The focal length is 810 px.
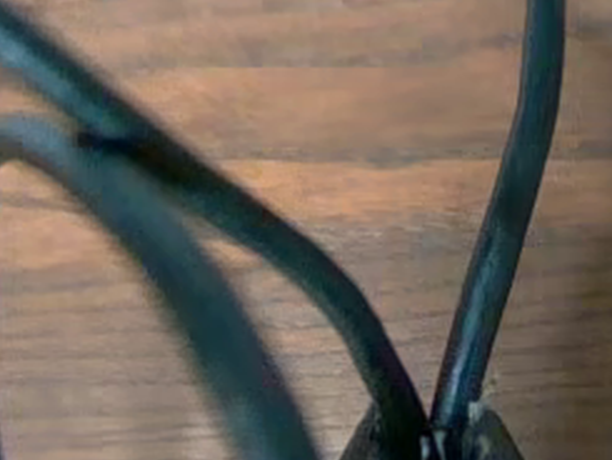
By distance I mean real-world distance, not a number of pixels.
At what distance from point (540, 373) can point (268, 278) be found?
62 millimetres

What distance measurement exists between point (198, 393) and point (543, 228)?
8.2 cm

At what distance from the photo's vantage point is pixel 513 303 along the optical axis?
6.39 inches

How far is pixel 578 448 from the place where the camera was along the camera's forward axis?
0.493 feet

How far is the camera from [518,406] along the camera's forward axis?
0.16m

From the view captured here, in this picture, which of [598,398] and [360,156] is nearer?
[598,398]

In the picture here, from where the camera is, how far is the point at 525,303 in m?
0.16

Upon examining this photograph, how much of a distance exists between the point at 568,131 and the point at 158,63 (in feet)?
0.34

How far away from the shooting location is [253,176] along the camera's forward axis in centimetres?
19.2

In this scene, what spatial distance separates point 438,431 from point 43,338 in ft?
0.43

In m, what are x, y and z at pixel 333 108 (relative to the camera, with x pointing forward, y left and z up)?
(0.190, -0.007, 0.028)

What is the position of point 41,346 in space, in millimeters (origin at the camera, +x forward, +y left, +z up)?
(198, 60, -27)

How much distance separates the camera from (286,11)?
0.20 metres

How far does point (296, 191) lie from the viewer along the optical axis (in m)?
0.19

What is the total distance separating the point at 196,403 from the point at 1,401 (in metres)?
0.05

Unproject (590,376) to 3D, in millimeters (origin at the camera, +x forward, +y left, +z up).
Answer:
(153, -55, -28)

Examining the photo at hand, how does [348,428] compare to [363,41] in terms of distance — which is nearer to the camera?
[348,428]

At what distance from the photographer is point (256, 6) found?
206 mm

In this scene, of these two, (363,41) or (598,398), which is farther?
(363,41)

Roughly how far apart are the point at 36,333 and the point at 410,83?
0.344 ft

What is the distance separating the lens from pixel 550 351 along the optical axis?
0.515ft
